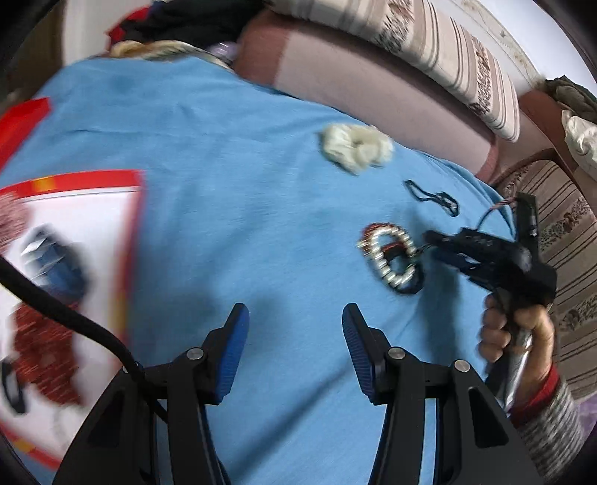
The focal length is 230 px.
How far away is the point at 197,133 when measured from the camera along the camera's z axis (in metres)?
0.242

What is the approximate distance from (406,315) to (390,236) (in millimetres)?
99

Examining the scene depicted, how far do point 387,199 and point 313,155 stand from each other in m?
0.120

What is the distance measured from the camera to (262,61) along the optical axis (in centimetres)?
35.2

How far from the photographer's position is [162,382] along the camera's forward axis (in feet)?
0.202

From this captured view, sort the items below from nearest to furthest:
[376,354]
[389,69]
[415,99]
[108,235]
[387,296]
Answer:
[376,354] → [108,235] → [387,296] → [389,69] → [415,99]

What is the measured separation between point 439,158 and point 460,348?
1.615ft

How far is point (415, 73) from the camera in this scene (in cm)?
34.3

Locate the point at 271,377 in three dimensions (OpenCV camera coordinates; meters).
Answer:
(-0.019, 0.095, 0.152)

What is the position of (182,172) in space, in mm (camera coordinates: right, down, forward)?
(-120, -81, 210)

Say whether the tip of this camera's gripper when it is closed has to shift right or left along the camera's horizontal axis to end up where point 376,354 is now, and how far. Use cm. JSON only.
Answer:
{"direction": "right", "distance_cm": 3.0}

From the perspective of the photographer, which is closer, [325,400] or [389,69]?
[325,400]

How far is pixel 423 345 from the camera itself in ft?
0.686

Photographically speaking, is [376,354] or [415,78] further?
[415,78]

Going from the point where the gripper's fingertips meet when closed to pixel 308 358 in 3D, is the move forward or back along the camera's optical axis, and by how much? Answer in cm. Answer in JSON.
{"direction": "forward", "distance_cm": 3.8}

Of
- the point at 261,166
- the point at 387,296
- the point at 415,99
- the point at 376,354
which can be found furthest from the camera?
the point at 415,99

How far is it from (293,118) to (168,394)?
378 millimetres

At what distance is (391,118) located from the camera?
17.00 inches

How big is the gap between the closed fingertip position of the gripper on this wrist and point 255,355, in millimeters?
60

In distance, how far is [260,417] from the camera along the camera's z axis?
0.438 feet

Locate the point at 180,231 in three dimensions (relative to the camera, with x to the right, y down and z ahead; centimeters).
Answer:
(-10.2, -1.6, 18.1)

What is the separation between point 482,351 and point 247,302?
0.239 meters

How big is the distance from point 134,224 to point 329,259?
18.5 centimetres

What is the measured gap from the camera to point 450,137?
44.2 centimetres

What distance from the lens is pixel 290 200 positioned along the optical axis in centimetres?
23.4

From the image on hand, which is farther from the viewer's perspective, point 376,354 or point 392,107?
point 392,107

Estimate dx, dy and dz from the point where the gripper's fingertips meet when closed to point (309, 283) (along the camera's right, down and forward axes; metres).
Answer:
(0.011, -0.005, 0.070)
